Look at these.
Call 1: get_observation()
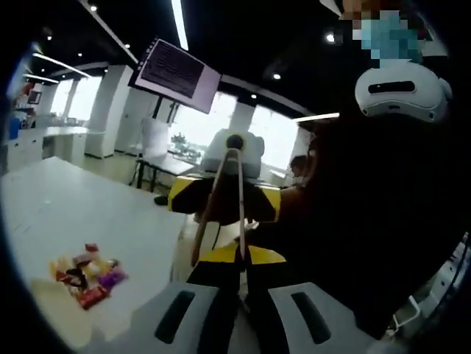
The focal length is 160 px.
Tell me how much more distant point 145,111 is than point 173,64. 3.04 metres
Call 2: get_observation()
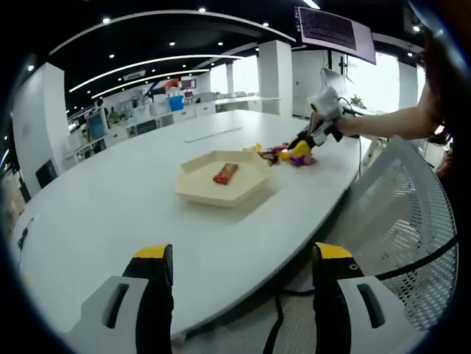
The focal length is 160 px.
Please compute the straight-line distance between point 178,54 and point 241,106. 3.52 metres
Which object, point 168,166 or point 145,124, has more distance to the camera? point 145,124
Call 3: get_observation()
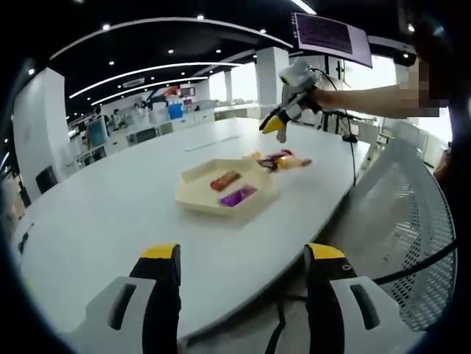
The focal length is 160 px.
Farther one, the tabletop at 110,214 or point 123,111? point 123,111
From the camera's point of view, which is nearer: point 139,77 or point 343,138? point 343,138
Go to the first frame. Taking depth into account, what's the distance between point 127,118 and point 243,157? 5.22 metres
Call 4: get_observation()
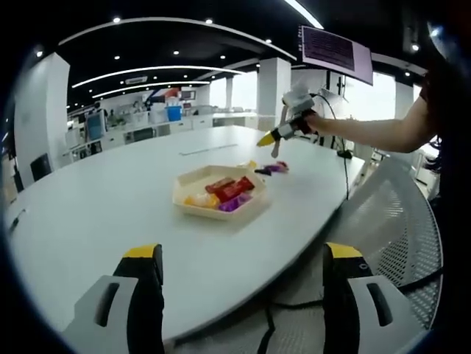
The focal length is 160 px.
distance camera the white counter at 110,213 0.25 metres
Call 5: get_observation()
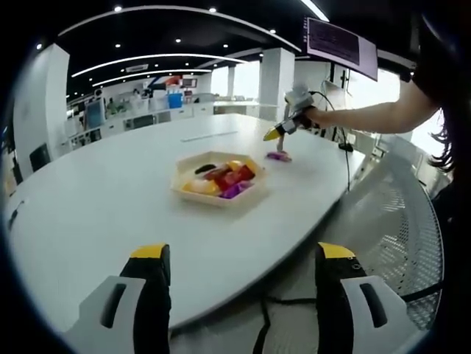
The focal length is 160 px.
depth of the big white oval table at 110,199 0.26 metres
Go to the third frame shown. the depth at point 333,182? 0.34 metres
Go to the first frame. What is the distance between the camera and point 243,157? 0.19 metres
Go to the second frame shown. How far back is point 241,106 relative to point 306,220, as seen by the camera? 3.02 metres
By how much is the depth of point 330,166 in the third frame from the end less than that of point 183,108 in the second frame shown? 1.85 metres
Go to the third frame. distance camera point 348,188 0.31 metres
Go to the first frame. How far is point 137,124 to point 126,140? 0.62 metres
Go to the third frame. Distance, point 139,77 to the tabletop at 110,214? 6.57 metres
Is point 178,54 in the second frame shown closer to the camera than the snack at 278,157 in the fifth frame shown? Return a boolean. false
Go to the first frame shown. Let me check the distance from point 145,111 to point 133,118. 0.48 metres
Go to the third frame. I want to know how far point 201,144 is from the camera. 0.69 metres
